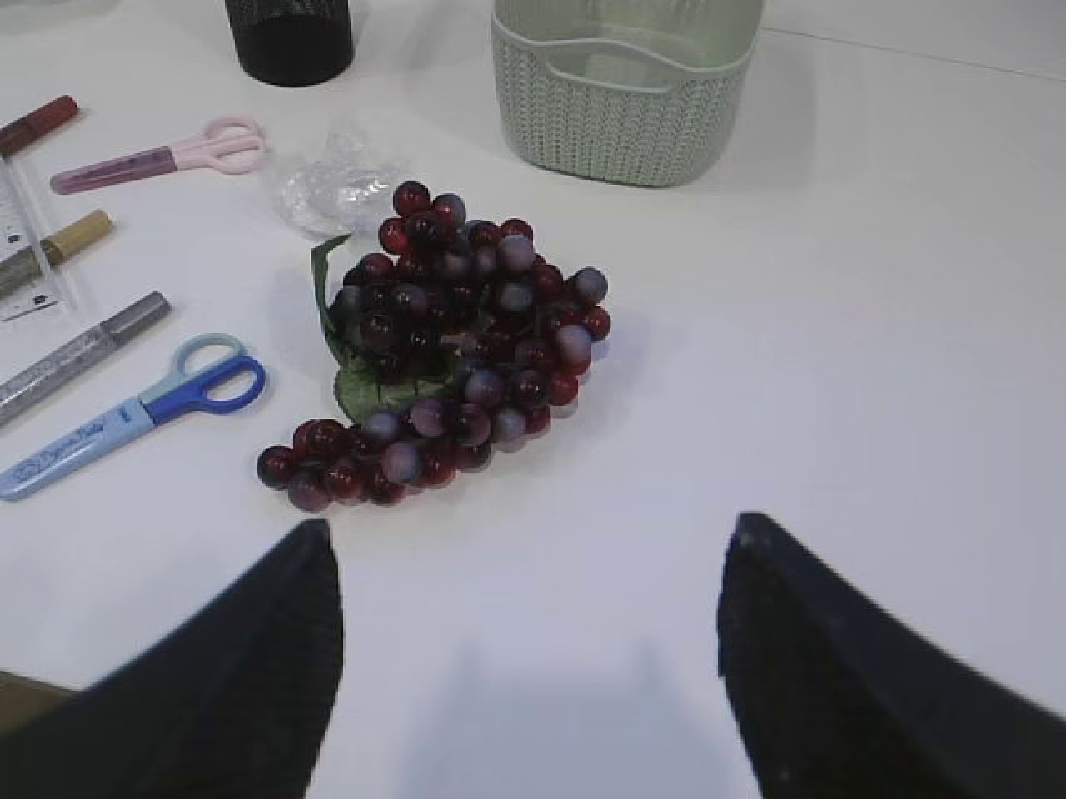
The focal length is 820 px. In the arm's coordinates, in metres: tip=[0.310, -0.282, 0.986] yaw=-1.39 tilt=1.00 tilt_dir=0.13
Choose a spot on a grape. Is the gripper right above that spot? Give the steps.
Grape: at (448, 367)
Where the gripper would land: (472, 755)
Offset right in the picture ≈ -0.015 m
Offset up in the picture ≈ 0.172 m
Picture right, in the arm's axes = (cos(yaw), sin(yaw)) = (cos(-1.39), sin(-1.39)) = (0.180, -0.984)
Picture up, in the arm's axes = (-sin(yaw), cos(yaw)) = (0.984, 0.180)
Move = offset right × picture right + offset up × picture up = -0.015 × (0.180, -0.984) + 0.172 × (0.984, 0.180) = (0.167, 0.046) m
Goal = tip + move = (0.310, -0.282) + (0.167, 0.046) = (0.477, -0.236) m
Distance to move = √(0.167² + 0.046²) = 0.173 m
Lined up (within 0.02 m)? 0.173 ≥ 0.02, so no
